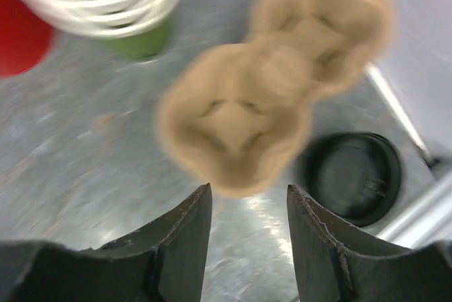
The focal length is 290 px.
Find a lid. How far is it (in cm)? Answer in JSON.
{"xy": [354, 171], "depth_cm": 28.7}
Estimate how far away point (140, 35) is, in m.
0.20
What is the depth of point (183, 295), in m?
0.09
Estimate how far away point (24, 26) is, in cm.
21.8
